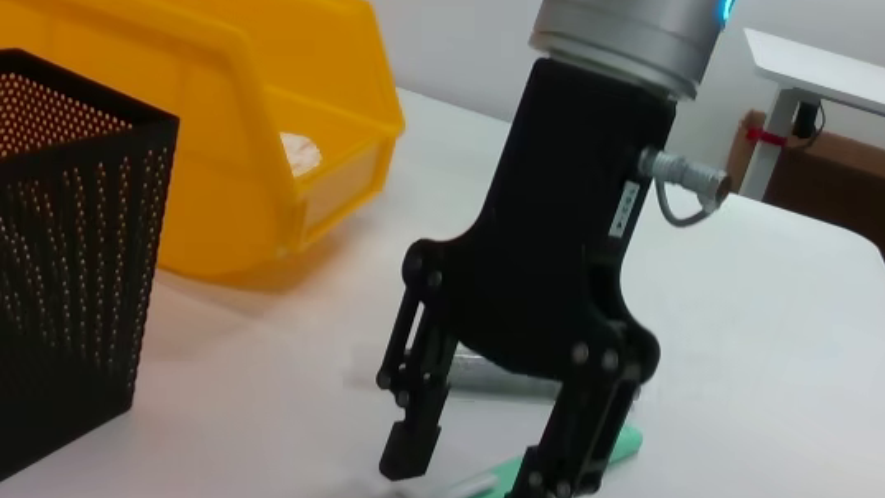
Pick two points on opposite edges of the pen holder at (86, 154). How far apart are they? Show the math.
Actual size ≈ 11.4 cm
Edge pixels: (88, 81), (88, 431)
Apparent size = 431 − 81 = 350 px
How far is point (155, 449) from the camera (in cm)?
33.5
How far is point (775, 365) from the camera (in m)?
0.52
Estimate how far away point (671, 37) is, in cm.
27.3
